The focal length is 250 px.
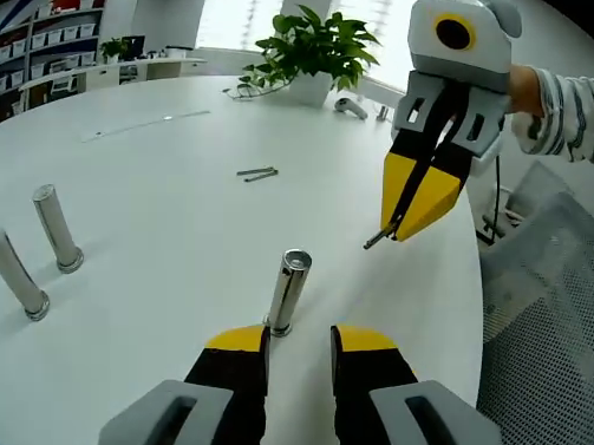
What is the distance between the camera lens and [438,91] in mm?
138

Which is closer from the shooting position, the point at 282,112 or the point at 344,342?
the point at 344,342

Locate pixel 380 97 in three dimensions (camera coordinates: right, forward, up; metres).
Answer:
(0.794, 2.054, 1.178)

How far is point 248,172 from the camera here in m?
0.30

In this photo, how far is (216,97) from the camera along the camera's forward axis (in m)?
0.63

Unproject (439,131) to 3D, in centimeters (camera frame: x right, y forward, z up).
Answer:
(10.2, 14.8, 6.4)

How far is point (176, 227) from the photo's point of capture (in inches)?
7.72

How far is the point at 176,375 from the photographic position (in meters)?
0.10

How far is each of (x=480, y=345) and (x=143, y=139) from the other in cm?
49.1

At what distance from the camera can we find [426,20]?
0.10 metres

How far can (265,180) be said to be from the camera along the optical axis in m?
0.29

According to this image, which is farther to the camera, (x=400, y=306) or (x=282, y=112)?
(x=282, y=112)

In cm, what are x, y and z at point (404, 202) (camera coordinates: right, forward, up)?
(6.1, 13.3, 1.1)

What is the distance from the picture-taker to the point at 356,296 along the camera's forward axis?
0.598ft

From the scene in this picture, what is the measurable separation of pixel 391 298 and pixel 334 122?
571mm

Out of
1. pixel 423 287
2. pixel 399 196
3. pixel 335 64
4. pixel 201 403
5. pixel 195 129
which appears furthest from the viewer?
pixel 335 64

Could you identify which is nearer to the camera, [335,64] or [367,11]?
[335,64]

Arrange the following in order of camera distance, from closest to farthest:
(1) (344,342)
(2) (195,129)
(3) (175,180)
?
(1) (344,342)
(3) (175,180)
(2) (195,129)

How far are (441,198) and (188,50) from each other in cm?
407.9

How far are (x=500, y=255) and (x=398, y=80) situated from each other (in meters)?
2.29

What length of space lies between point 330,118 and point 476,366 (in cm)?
68.1

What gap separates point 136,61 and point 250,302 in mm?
3341

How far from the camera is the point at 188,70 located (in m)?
2.45
